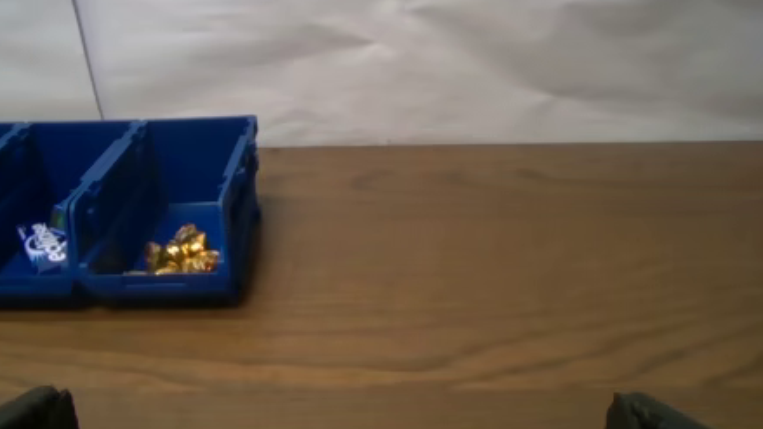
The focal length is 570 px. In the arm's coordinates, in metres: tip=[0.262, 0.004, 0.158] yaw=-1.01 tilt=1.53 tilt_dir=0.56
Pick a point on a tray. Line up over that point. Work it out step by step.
Tray: pixel (228, 186)
Where the gripper would land: below the image
Error right in the image: about -0.084 m
Error up in the image: about 0.257 m
Image right, in the arm's axes = (cos(yaw), sin(yaw)) = (cos(-1.01), sin(-1.01)) = (0.532, -0.847)
Image up, in the arm's axes = (-sin(yaw), cos(yaw)) = (0.847, 0.532)
Move = error right * image right + error up * image up = -0.084 * (0.532, -0.847) + 0.257 * (0.847, 0.532) = (0.173, 0.208) m
New position = tip + move = (0.262, 0.004) + (0.173, 0.208) = (0.435, 0.212) m
Length of the move = sqrt(0.173^2 + 0.208^2) = 0.271 m
Lined up to begin with (within 0.02 m)? 0.271 >= 0.02, so no
